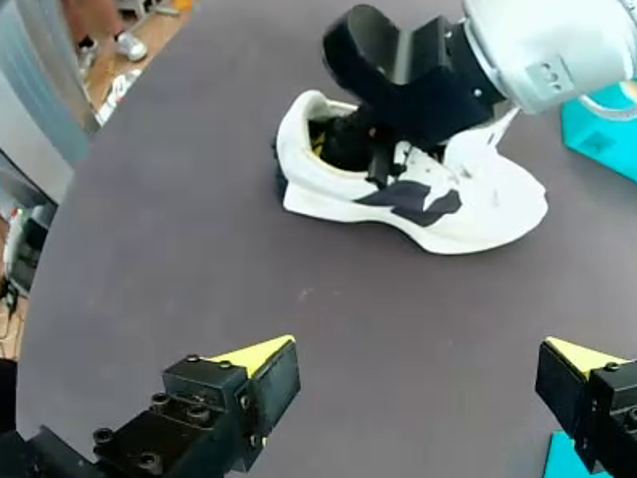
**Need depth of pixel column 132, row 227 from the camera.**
The camera is separated from pixel column 132, row 227 by 34.4 centimeters.

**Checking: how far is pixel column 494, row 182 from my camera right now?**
Looking through the camera, pixel column 494, row 182 is about 28.8 centimeters away.

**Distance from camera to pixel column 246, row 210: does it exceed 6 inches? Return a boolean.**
True

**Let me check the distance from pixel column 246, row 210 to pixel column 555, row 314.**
The distance separating pixel column 246, row 210 and pixel column 555, row 314 is roughly 36.7 centimeters.

